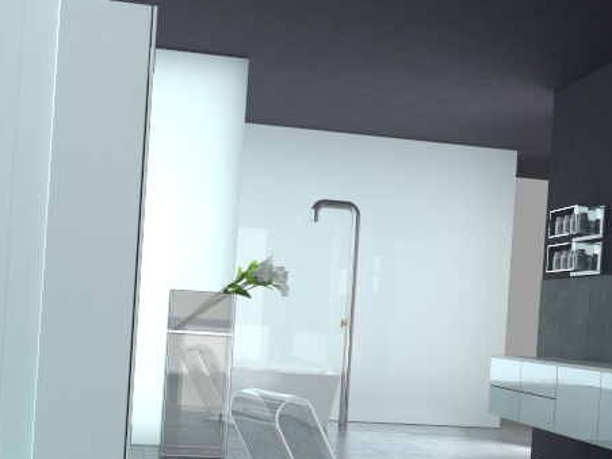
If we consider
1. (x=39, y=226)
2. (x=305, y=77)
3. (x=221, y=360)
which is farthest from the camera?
(x=305, y=77)

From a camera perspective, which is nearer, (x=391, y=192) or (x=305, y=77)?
(x=305, y=77)

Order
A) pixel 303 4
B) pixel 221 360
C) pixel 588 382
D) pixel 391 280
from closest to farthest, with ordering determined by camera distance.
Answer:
pixel 588 382, pixel 303 4, pixel 221 360, pixel 391 280

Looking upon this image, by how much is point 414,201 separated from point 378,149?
827mm

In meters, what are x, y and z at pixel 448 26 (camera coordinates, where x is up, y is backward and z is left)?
(1.67, -10.03, -1.18)

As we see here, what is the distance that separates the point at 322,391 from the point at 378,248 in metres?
2.34

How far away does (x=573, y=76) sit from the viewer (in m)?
11.5

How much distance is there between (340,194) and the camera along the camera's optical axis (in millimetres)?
15839

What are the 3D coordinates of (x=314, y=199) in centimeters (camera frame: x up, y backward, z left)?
(38, -1578, -12)

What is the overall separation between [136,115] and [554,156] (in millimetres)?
7592

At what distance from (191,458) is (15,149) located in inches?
284

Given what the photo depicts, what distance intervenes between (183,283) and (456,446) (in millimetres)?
3702

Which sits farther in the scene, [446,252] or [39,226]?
[446,252]

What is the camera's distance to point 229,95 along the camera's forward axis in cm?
1185

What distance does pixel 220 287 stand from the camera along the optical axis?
11716mm

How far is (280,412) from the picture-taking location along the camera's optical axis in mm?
6907

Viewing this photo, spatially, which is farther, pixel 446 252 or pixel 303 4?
pixel 446 252

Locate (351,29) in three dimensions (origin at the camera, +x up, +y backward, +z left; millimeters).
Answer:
(1696, -10425, -396)

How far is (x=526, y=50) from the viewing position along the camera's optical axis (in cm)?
1062

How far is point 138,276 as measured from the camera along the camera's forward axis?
17.1ft

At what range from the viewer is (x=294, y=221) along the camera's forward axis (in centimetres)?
1573

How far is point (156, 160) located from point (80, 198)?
6.56m

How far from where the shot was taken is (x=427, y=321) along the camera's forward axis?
52.1 ft
